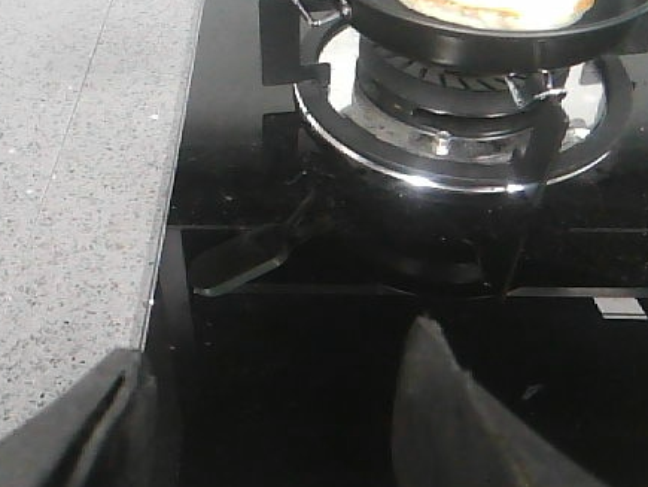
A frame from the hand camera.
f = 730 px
(1) Checking: how far is point (242, 395) from my camera right now?
Solution: 272 millimetres
(2) Checking: how far is point (240, 335) from my camera right now?
Solution: 290 millimetres
(3) Checking: how far is point (29, 264) from my camera right now?
Solution: 315 millimetres
(4) Checking: how far is point (444, 2) from my camera right now?
Solution: 334 millimetres
(5) Checking: how far is point (255, 43) from my camera right now?
Solution: 436 millimetres
(6) Checking: how far is point (537, 411) from my camera right now?
Solution: 271 millimetres
(7) Is distance camera to point (401, 274) smaller than 600 millimetres?
Solution: yes
(8) I want to know how far point (240, 335) is from point (255, 43).
Solution: 214 millimetres
